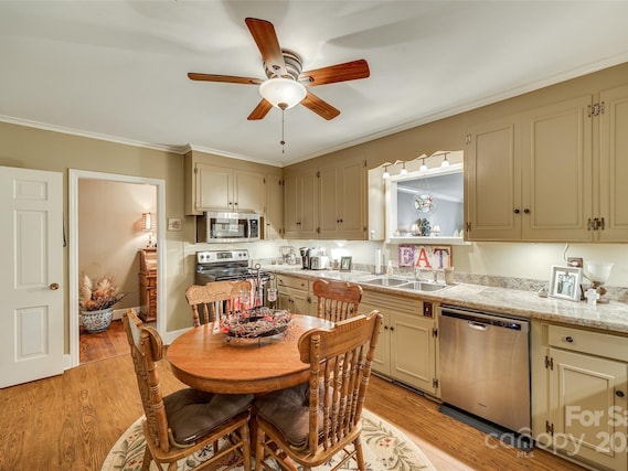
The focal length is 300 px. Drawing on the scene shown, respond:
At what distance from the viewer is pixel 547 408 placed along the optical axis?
1866mm

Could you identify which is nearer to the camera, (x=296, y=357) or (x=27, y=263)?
(x=296, y=357)

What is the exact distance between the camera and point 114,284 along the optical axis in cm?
516

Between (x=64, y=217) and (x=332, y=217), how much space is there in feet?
9.71

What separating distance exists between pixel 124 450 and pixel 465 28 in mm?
3342

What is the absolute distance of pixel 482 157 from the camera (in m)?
2.48

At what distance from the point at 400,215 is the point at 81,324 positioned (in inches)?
192

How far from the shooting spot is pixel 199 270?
4.04m

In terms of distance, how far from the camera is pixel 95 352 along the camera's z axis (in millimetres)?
3804

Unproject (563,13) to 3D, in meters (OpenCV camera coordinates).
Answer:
(1.29, -1.15, 1.50)

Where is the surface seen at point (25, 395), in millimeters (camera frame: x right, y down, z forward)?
(-2557, 1426, 2799)

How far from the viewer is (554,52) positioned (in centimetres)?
182

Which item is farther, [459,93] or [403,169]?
[403,169]

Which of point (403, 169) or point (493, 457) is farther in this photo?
point (403, 169)

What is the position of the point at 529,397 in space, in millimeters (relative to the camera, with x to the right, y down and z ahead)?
(1426, 1074, 1933)

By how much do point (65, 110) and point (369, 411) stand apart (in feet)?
12.2

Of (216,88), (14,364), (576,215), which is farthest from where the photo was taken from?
(14,364)

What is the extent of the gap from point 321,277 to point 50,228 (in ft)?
9.23

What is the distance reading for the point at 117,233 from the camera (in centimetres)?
526

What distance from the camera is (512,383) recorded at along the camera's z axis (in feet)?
6.53

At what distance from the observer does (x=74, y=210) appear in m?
3.39

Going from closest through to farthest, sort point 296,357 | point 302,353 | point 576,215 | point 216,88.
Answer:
1. point 302,353
2. point 296,357
3. point 576,215
4. point 216,88

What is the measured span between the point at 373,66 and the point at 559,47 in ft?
3.67
